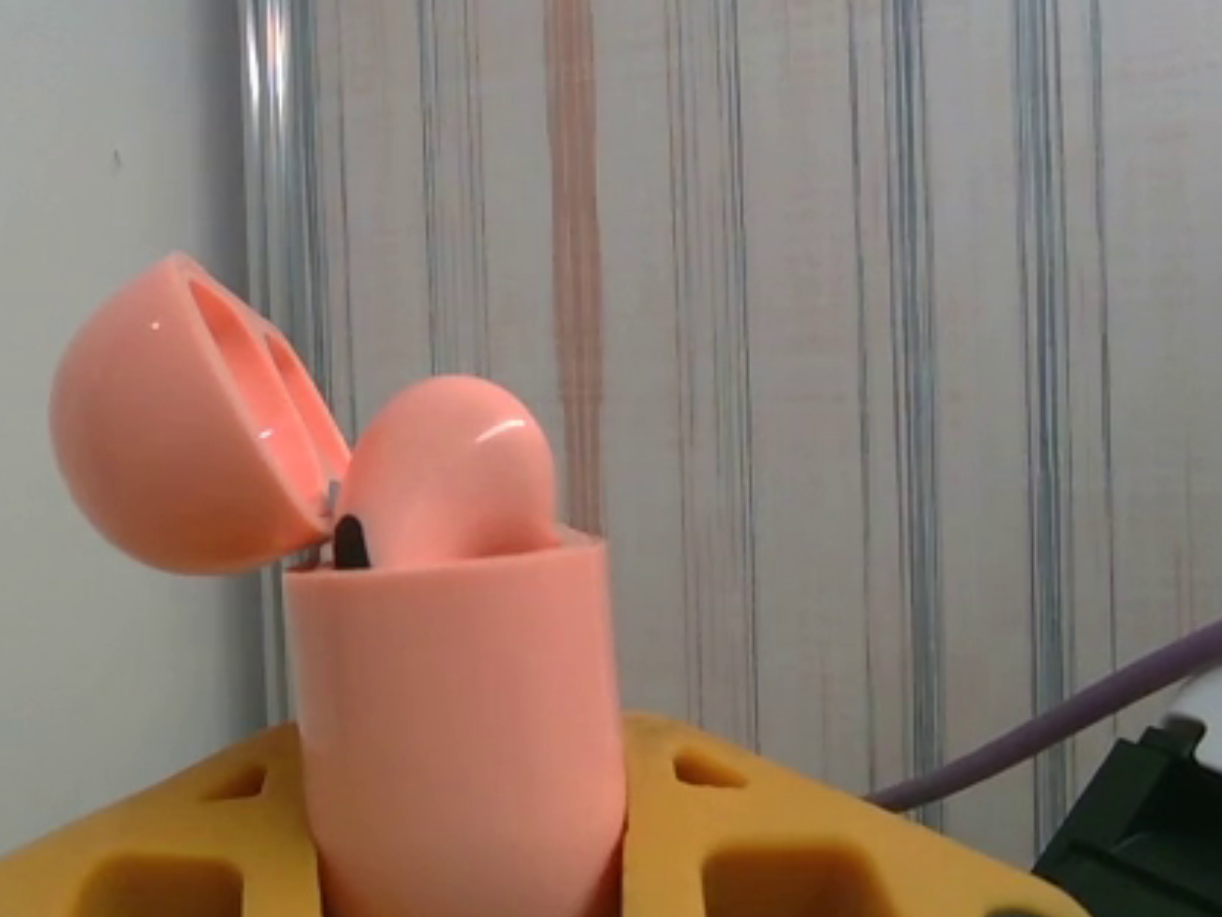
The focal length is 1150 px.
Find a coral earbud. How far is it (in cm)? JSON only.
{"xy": [447, 483], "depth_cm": 7.6}
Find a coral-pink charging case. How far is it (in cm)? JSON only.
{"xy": [453, 677], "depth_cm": 6.9}
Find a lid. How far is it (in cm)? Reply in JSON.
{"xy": [198, 448], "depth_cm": 7.3}
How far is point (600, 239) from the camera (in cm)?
81.2
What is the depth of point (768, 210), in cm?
75.7
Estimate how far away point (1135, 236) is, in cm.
65.8
